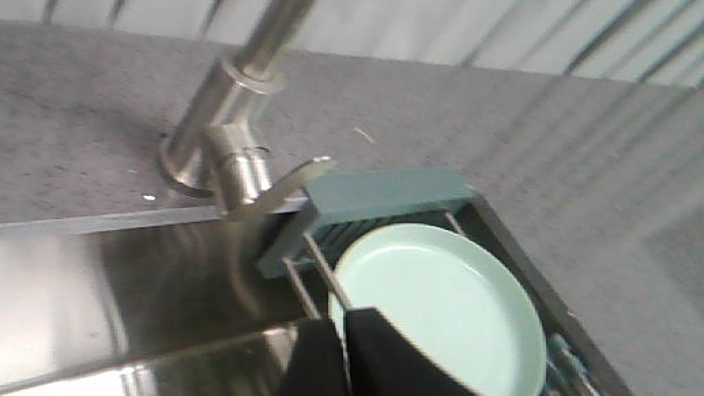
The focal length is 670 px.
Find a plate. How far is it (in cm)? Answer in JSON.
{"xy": [454, 301], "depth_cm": 55.9}
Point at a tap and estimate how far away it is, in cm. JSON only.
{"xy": [218, 154], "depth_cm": 38.9}
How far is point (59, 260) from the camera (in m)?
0.39
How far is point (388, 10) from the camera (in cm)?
64.5
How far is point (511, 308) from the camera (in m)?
0.56
